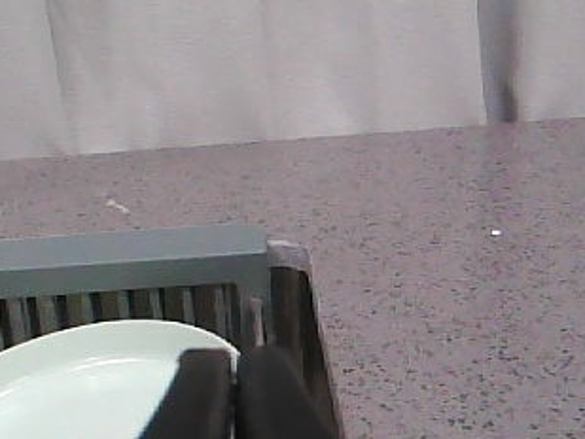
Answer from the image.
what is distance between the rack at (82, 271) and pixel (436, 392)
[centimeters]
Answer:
About 20.0 cm apart.
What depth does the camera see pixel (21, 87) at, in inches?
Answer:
24.4 in.
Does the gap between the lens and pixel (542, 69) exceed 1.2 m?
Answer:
no
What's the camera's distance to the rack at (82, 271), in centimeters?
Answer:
It's 46.3 cm away.
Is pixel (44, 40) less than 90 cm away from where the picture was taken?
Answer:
yes
